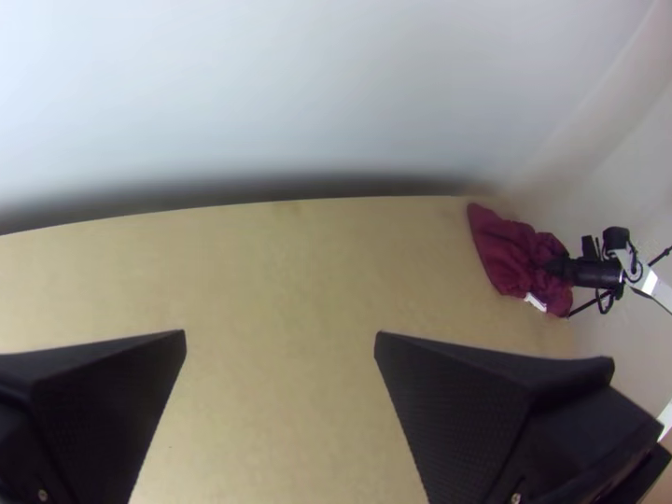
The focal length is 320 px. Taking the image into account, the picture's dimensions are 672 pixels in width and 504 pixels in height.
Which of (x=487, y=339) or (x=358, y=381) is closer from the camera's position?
(x=358, y=381)

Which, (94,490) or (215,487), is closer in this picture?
(94,490)

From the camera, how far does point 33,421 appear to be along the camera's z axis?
1.10 inches

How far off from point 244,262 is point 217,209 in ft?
0.26

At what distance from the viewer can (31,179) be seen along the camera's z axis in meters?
0.29

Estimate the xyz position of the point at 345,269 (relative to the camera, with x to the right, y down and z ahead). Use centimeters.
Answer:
(1.3, 2.2, 40.9)

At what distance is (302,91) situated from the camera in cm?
40.7

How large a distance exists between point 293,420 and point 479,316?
34.0 centimetres

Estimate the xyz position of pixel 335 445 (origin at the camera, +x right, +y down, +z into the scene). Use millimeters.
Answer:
(7, 198, 289)

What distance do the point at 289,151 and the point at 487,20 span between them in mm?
411

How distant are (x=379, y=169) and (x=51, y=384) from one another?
26.21 inches

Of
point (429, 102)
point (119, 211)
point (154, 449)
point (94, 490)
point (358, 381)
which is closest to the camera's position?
point (94, 490)

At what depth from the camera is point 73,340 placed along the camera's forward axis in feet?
0.74

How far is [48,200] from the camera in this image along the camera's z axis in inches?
13.43

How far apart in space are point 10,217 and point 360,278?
1.843 feet

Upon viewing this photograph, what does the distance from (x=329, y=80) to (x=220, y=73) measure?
0.502 feet

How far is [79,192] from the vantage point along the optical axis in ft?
1.21

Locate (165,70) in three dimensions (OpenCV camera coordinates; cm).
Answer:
(-18.5, -21.3, 28.9)

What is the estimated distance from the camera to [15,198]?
0.30 meters

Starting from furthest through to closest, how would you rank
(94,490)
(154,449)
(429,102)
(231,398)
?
1. (429,102)
2. (231,398)
3. (154,449)
4. (94,490)

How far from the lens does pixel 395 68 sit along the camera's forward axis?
1.389 feet

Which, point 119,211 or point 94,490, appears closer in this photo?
point 94,490

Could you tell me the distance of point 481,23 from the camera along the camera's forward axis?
0.38 meters
